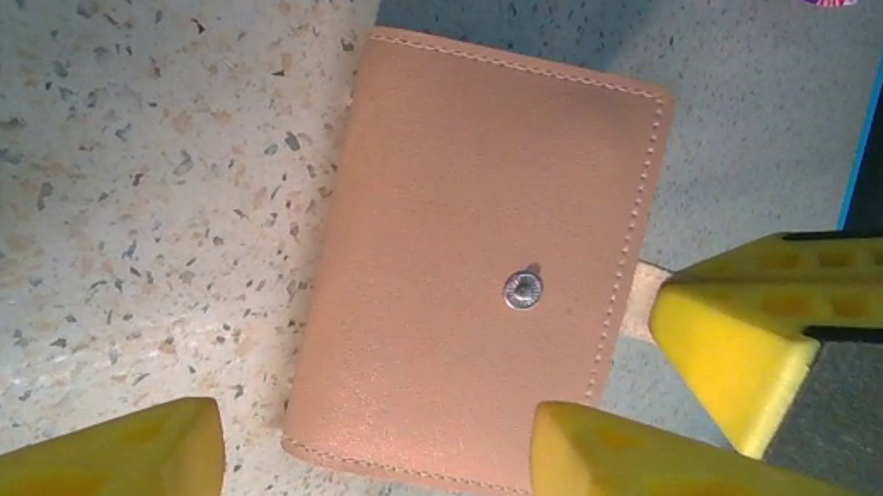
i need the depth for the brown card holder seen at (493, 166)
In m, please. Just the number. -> 0.149
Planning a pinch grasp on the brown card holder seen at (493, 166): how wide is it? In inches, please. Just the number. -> 2.9
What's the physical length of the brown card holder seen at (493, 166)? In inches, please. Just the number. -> 4.1
